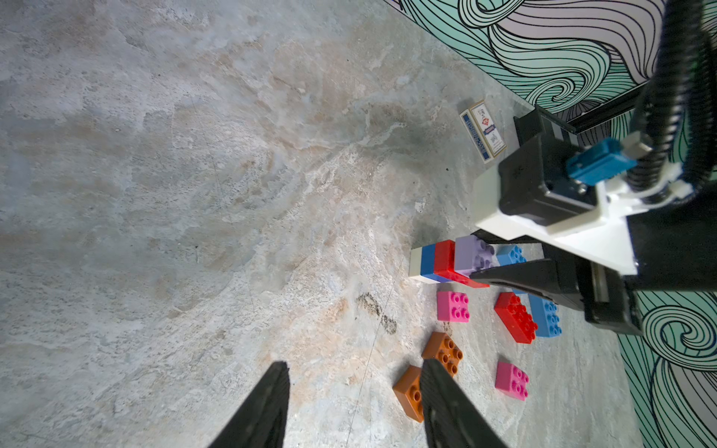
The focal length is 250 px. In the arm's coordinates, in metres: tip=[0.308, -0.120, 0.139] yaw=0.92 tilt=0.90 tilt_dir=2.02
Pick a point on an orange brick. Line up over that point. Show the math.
Orange brick: pixel (407, 389)
Where the gripper would land: (274, 339)
Gap right in the picture ≈ 0.126 m
Gap up in the picture ≈ -0.047 m
Picture right, in the arm's axes = (cos(yaw), sin(yaw)) = (cos(0.92), sin(0.92)) = (0.606, 0.796)
Picture up, in the arm's axes = (-sin(yaw), cos(yaw)) = (-0.796, 0.606)
Move = gap right × picture right + gap up × picture up = 0.126 × (0.606, 0.796) + (-0.047) × (-0.796, 0.606) = (0.114, 0.072) m
New position = tip + move = (0.308, -0.120) + (0.114, 0.072) = (0.422, -0.048) m
Length of the move = √(0.114² + 0.072²) = 0.135 m
Already lined up (within 0.02 m)? 0.135 ≥ 0.02, so no
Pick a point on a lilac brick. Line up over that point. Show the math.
Lilac brick: pixel (474, 251)
Where the gripper would land: (274, 339)
Gap right in the picture ≈ 0.165 m
Gap up in the picture ≈ 0.072 m
Picture right, in the arm's axes = (cos(yaw), sin(yaw)) = (cos(0.92), sin(0.92)) = (0.606, 0.796)
Picture up, in the arm's axes = (-sin(yaw), cos(yaw)) = (-0.796, 0.606)
Move = gap right × picture right + gap up × picture up = 0.165 × (0.606, 0.796) + 0.072 × (-0.796, 0.606) = (0.043, 0.175) m
New position = tip + move = (0.308, -0.120) + (0.043, 0.175) = (0.351, 0.055) m
Length of the move = √(0.043² + 0.175²) = 0.180 m
Already lined up (within 0.02 m)? 0.180 ≥ 0.02, so no
